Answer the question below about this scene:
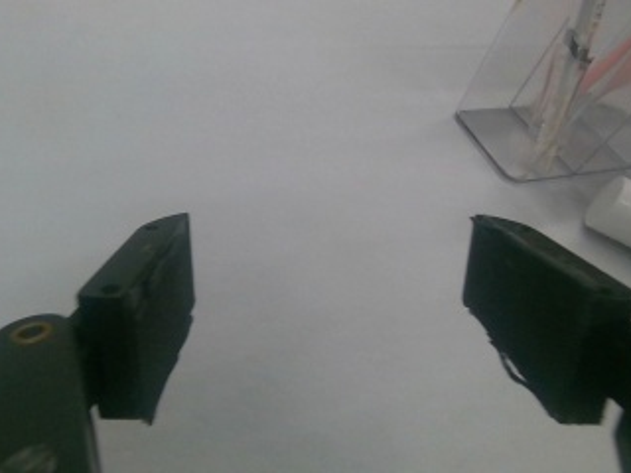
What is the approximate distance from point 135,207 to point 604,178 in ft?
0.800

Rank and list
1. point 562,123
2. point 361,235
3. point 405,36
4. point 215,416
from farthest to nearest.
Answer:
point 405,36 > point 562,123 > point 361,235 > point 215,416

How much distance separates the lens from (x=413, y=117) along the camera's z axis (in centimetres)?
24.4

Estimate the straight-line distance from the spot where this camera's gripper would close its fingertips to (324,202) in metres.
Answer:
0.080

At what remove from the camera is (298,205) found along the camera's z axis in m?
0.185

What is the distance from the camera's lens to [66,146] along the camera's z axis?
0.178 m

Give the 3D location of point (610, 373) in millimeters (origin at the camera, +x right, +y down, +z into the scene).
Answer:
(48, 23, 73)

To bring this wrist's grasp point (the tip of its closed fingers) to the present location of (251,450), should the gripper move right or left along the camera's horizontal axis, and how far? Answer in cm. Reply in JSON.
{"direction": "left", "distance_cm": 2.1}

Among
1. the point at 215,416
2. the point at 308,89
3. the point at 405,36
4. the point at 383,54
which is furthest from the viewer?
the point at 405,36

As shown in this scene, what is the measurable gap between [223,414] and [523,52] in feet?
0.699

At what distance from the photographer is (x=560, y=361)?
7.7cm

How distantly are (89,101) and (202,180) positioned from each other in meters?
0.074

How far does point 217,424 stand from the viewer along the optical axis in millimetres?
124

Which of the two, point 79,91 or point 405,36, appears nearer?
point 79,91

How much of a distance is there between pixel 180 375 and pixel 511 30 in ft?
0.698

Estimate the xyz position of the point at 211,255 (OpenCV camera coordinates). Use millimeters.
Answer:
(-39, 7, 160)

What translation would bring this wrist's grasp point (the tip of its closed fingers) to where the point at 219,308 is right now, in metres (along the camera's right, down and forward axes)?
(-0.035, 0.023, 0.035)

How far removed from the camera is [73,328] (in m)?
0.065

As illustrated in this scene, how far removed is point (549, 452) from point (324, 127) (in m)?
0.166

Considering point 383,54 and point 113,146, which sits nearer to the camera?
point 113,146

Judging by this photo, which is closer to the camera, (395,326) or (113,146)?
(395,326)

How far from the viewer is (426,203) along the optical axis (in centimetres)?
20.2

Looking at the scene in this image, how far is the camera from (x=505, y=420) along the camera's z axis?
145 mm

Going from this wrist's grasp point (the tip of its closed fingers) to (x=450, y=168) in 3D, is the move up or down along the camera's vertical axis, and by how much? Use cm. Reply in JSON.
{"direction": "up", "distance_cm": 3.7}

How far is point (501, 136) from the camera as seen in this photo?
24.1cm

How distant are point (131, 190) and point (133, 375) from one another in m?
0.122

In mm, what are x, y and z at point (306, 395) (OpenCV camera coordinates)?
(-3, 50, 135)
